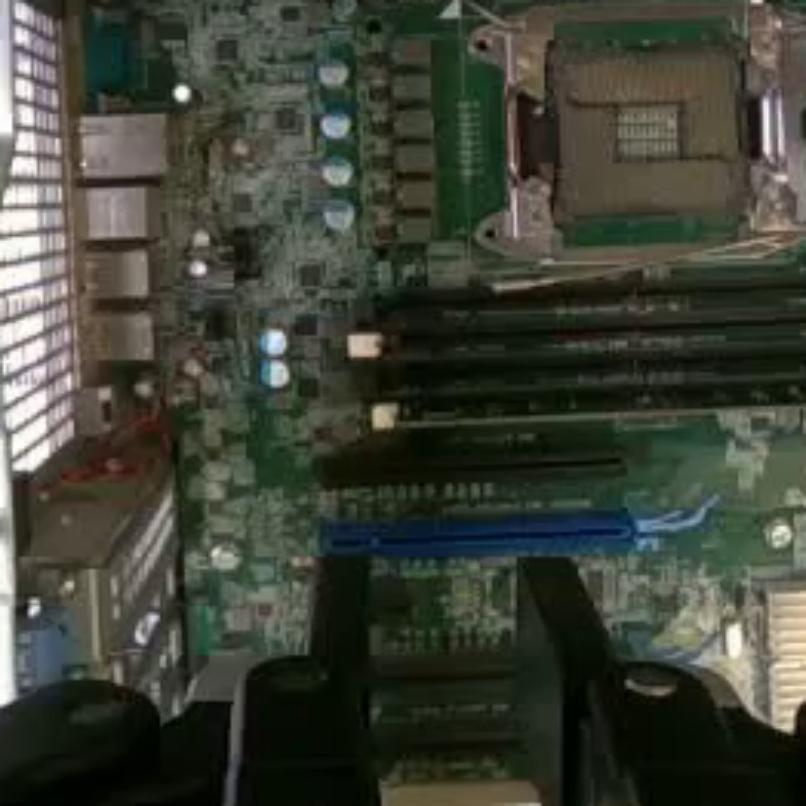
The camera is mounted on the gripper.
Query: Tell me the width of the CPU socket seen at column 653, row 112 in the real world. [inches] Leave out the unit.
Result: 3.3
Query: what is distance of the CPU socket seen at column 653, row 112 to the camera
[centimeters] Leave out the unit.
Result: 35.5
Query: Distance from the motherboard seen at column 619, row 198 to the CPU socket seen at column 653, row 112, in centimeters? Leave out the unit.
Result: 2.7
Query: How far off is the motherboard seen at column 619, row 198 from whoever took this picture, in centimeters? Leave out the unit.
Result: 35.4
